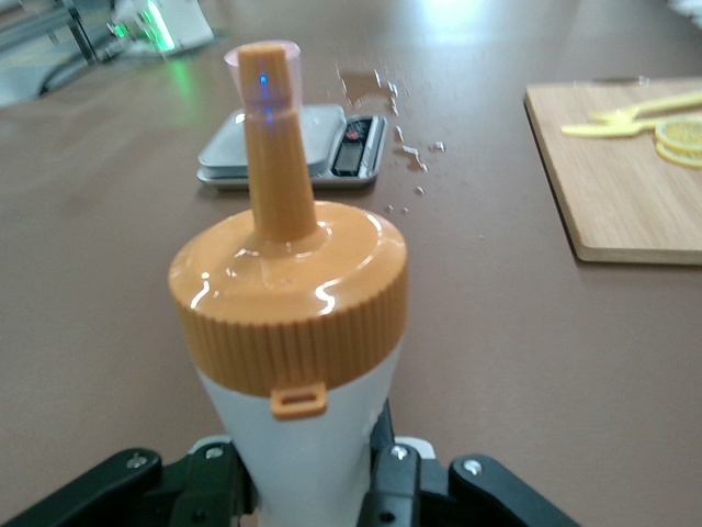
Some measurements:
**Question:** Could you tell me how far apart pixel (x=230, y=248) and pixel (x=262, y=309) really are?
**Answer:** 2.1 centimetres

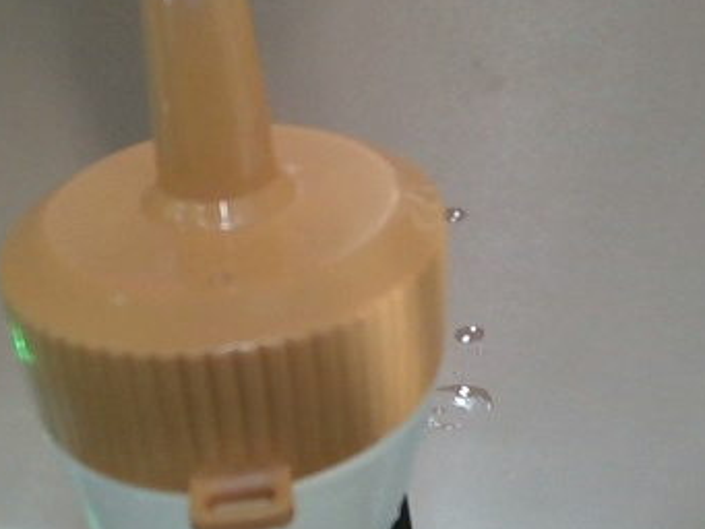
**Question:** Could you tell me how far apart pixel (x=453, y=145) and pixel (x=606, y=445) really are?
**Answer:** 29.8 centimetres

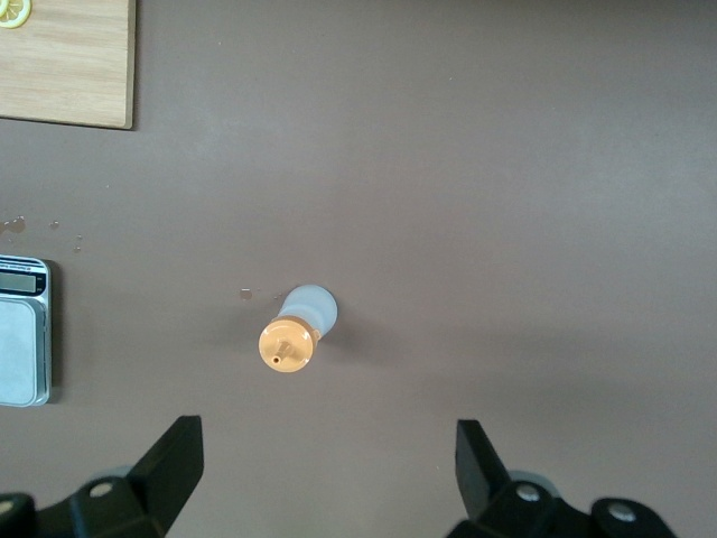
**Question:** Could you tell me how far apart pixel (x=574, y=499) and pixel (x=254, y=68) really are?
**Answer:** 71.6 centimetres

